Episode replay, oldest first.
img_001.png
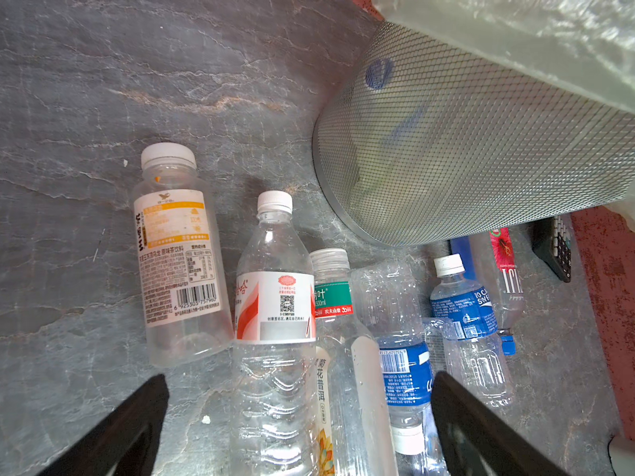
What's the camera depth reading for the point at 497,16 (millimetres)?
110 mm
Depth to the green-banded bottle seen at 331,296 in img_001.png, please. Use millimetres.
242 mm
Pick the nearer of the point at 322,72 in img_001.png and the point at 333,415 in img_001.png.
the point at 333,415 in img_001.png
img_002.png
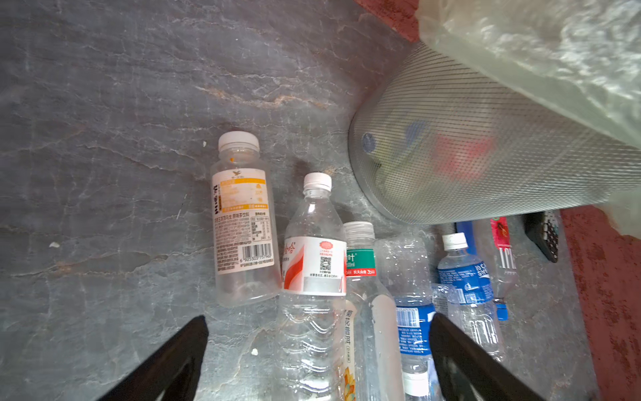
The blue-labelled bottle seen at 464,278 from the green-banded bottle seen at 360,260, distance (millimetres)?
173 mm
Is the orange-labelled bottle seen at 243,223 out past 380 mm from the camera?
no
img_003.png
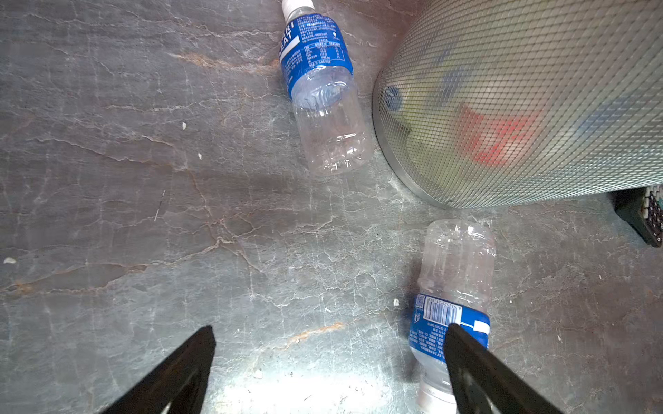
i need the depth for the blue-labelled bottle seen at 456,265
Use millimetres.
210 mm
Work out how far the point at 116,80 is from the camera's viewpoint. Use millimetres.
196 mm
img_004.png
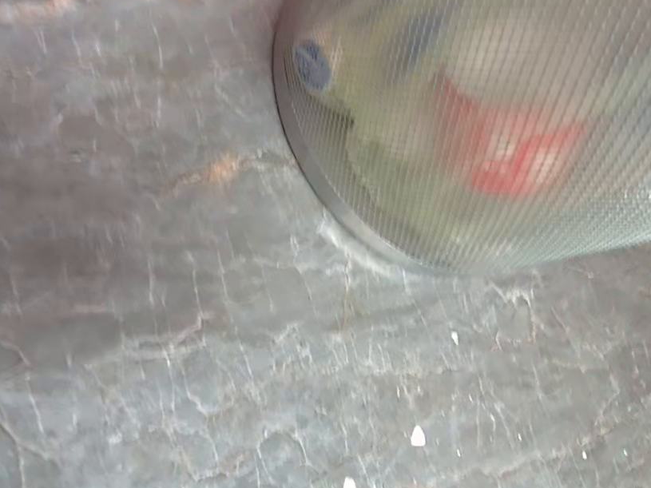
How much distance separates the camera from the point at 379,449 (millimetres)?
283 mm
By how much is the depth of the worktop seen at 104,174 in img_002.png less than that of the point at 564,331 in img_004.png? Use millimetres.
167 mm
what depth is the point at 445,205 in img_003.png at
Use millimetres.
265 mm
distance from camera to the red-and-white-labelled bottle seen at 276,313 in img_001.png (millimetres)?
195 mm
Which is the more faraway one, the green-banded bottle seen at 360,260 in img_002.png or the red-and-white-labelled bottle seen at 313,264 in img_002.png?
the green-banded bottle
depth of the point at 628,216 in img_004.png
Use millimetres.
215 mm
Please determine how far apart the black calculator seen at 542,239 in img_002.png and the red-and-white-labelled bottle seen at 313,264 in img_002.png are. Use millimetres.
573 mm
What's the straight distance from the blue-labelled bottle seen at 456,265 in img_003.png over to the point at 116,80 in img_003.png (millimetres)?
331 mm
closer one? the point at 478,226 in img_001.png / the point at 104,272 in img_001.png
the point at 104,272 in img_001.png
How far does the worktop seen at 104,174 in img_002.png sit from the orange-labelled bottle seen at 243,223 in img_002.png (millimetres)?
137 mm
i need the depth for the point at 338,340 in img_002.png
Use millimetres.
208 mm
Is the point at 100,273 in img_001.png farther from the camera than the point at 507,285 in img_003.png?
no
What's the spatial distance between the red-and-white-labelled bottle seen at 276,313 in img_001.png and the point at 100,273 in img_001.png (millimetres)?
138 mm
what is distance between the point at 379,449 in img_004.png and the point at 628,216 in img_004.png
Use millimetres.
155 mm
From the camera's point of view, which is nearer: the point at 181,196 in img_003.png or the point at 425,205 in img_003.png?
the point at 181,196 in img_003.png
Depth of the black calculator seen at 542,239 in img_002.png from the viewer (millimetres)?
492 mm
